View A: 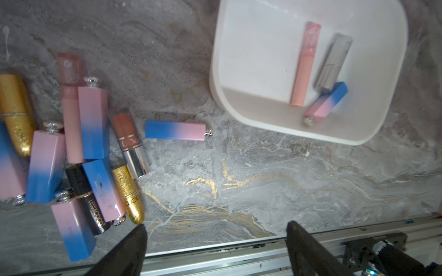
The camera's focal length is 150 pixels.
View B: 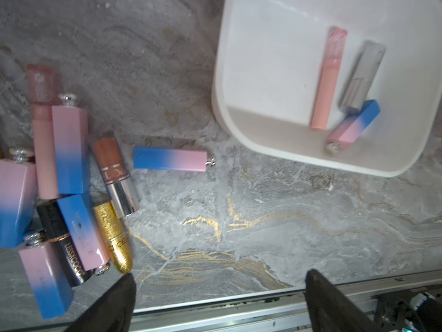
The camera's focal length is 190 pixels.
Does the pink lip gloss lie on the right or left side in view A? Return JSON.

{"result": "right"}

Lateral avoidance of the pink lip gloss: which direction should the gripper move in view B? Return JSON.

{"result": "left"}

